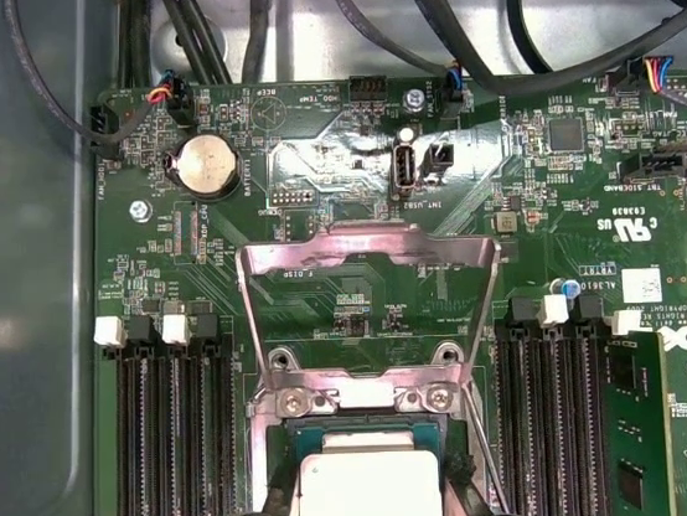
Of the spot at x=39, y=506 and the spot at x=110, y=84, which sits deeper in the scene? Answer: spot at x=110, y=84
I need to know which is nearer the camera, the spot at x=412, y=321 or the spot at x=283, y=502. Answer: spot at x=283, y=502
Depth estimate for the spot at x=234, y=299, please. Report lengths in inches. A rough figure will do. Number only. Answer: 7
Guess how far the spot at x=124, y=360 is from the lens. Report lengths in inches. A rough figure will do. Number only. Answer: 6
